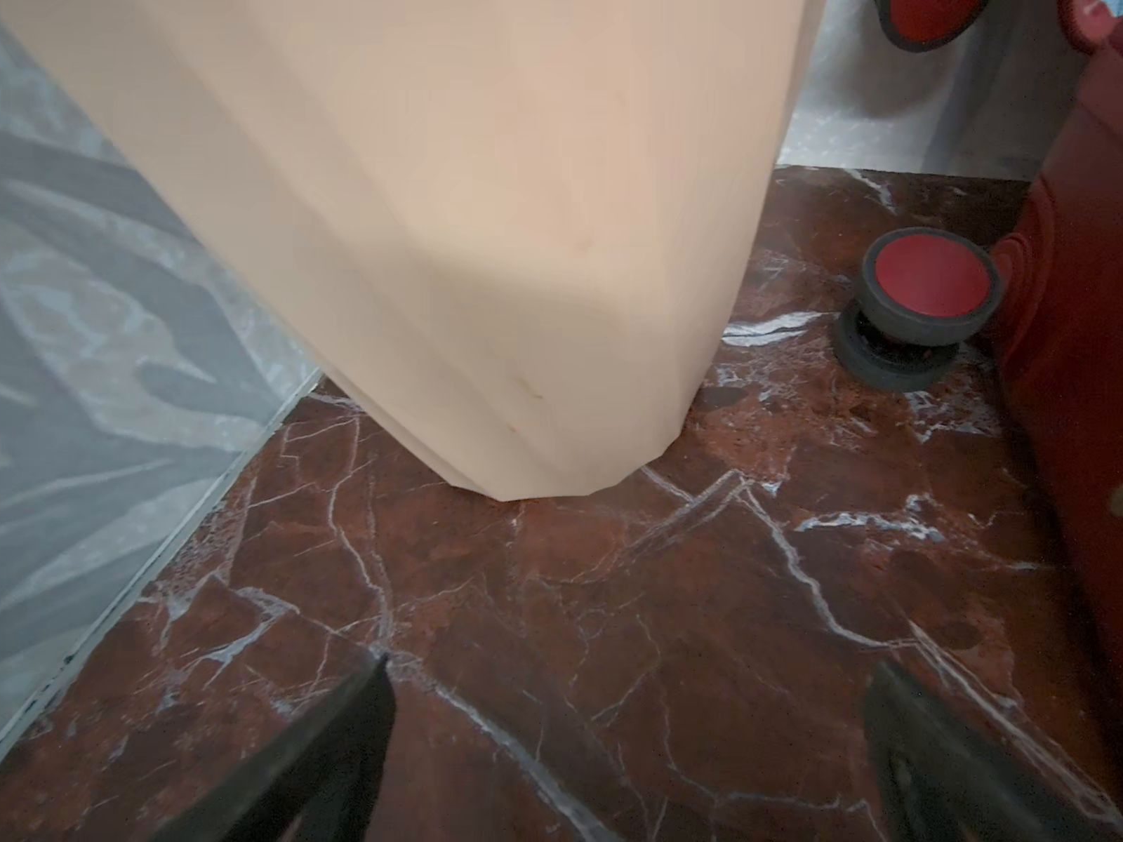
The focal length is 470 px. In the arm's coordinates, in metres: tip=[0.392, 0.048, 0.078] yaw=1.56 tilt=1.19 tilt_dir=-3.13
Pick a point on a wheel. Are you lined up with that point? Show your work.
Wheel: pixel (898, 366)
Where the gripper would land, going straight down: (637, 747)
Gap right in the image ≈ 0.125 m
Gap up in the image ≈ 0.137 m
Image right, in the arm's axes = (cos(yaw), sin(yaw)) = (cos(1.56), sin(1.56)) = (0.011, 1.000)
Image up, in the arm's axes = (-sin(yaw), cos(yaw)) = (-1.000, 0.011)
Move = gap right · image right + gap up · image up = 0.125 · (0.011, 1.000) + 0.137 · (-1.000, 0.011) = (-0.136, 0.127) m
Goal = tip + move = (0.392, 0.048) + (-0.136, 0.127) = (0.256, 0.175) m
Distance to move = √((-0.136)² + 0.127²) = 0.186 m
Lined up (within 0.02 m)? 0.186 ≥ 0.02, so no
